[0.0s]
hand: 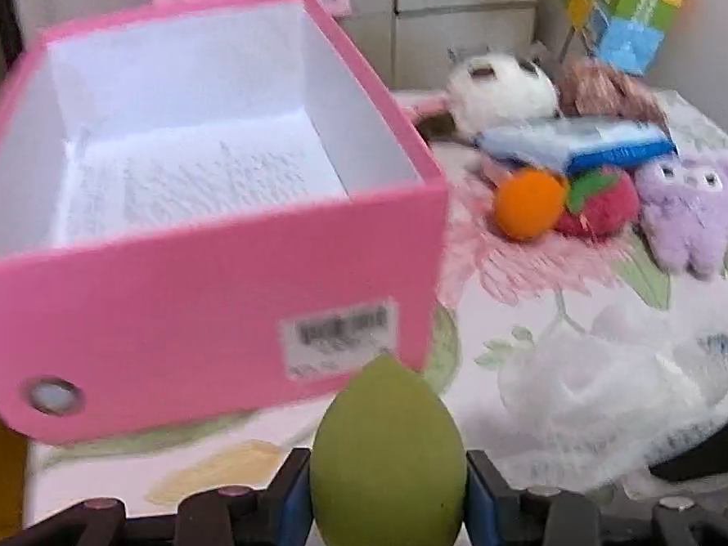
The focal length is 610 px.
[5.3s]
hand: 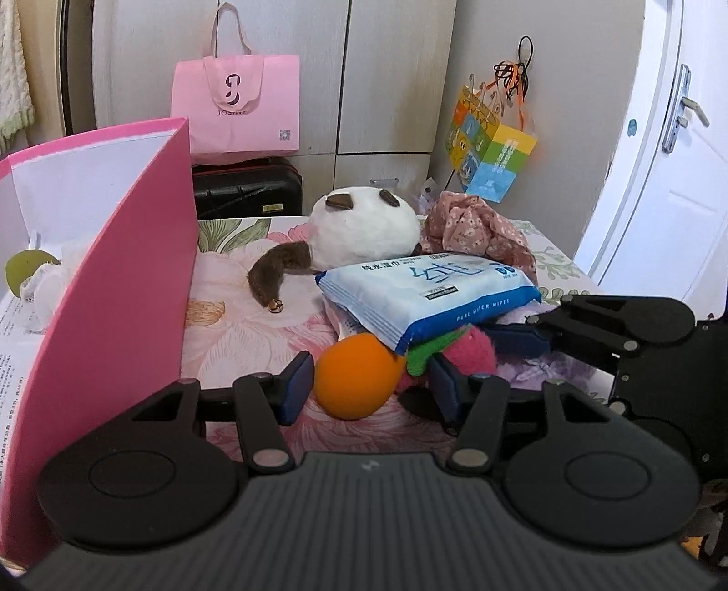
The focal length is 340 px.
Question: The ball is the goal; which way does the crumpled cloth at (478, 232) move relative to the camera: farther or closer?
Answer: Closer

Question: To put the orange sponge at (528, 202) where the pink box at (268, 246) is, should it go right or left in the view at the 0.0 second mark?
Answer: Left

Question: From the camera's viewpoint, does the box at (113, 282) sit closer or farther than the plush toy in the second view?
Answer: Closer

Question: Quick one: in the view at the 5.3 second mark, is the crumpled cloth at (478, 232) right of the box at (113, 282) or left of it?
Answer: Right

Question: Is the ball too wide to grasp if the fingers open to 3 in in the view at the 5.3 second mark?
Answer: No

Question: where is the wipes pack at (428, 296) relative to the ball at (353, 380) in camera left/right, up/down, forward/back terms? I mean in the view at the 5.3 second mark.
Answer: Right by 1.4 in / up by 1.4 in / forward by 0.7 in

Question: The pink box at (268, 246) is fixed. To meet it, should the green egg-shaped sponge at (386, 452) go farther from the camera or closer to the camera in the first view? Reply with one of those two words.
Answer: Farther

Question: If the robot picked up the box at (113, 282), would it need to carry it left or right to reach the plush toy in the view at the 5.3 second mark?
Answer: Right

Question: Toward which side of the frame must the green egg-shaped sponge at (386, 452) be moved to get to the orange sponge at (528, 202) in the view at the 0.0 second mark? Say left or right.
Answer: Right

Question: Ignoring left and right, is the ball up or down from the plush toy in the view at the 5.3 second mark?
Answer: Down

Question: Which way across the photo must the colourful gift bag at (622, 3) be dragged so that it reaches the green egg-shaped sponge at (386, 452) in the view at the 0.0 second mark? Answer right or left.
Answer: Left

